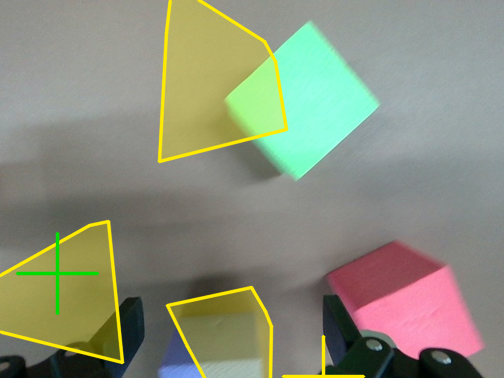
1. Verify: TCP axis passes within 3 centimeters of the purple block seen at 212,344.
No.
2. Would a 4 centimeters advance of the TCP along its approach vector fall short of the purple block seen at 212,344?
No.
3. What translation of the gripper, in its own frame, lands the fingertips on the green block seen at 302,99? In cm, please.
right: 3.7; up: 10.8; forward: 1.3
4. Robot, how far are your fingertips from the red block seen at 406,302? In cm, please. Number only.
10.4
